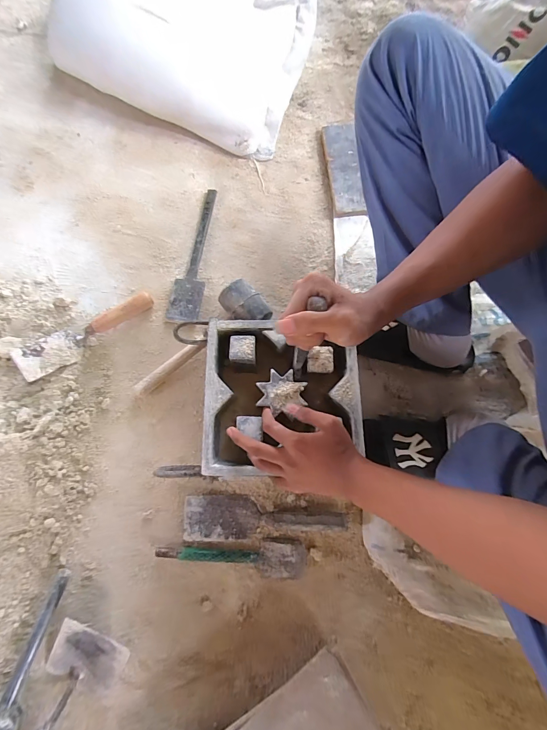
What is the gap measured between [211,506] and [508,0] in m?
1.16

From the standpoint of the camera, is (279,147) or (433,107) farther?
(279,147)

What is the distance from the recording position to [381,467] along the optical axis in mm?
394

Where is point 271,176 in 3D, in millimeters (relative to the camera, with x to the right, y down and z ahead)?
(-7, -451, 719)

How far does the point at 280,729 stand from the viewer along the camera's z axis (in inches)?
18.35

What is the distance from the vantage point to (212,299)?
0.65m

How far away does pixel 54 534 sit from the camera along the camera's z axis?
1.831 feet

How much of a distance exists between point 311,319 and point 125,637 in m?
0.61

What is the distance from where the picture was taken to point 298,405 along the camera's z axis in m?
0.47

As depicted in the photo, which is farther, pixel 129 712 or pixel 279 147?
pixel 279 147

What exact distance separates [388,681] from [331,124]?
108.8cm

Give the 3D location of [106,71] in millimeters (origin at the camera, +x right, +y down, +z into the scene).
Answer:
(-435, -767, 739)

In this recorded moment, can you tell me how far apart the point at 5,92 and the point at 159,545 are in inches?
46.03

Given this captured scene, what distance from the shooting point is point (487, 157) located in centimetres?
38.9

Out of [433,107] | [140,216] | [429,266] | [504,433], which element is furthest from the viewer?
[140,216]

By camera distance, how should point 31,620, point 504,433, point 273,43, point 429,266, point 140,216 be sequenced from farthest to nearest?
point 273,43 > point 140,216 > point 31,620 > point 504,433 > point 429,266

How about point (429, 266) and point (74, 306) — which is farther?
point (74, 306)

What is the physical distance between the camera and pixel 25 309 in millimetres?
635

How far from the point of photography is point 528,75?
26.2 cm

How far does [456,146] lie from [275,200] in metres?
0.39

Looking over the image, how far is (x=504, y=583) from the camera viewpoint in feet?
0.85

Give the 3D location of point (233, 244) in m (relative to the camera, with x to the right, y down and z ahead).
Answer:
(-0.088, -0.266, 0.668)

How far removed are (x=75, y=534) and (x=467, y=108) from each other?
0.87 meters
